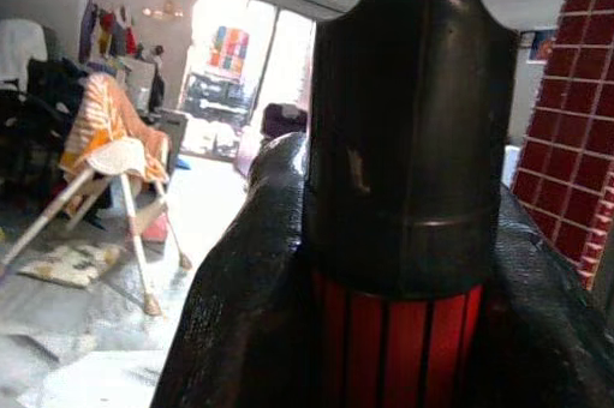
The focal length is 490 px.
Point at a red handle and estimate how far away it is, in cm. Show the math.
Position in the image: (398, 352)
Edges: (321, 348), (465, 359)
Size in the image = √((465 - 321)² + (359 - 348)²) = 144 px
Actual size ≈ 1.8 cm
Depth = focal length × actual size / size in the image = 490 × 1.8 / 144 = 6.1 cm
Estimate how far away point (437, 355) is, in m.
0.058
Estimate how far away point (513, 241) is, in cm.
6.3
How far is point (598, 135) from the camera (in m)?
0.666
